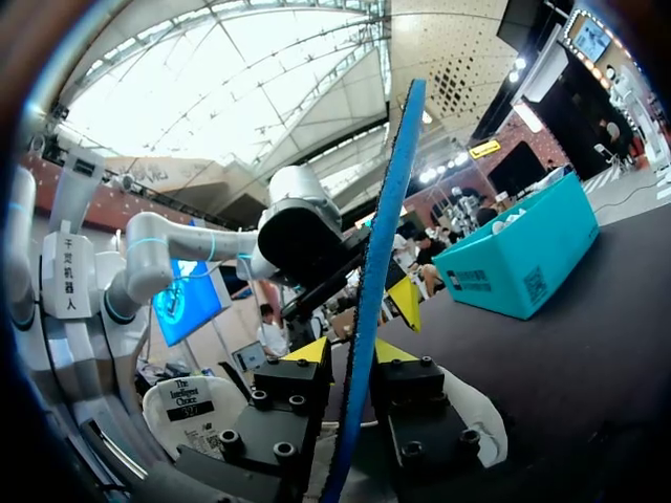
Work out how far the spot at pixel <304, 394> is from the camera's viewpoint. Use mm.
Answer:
68
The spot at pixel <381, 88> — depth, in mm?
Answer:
4297
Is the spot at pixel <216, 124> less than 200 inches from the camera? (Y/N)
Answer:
Y
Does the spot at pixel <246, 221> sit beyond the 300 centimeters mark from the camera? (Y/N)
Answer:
Y
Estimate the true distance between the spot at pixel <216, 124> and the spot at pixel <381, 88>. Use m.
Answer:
3.917
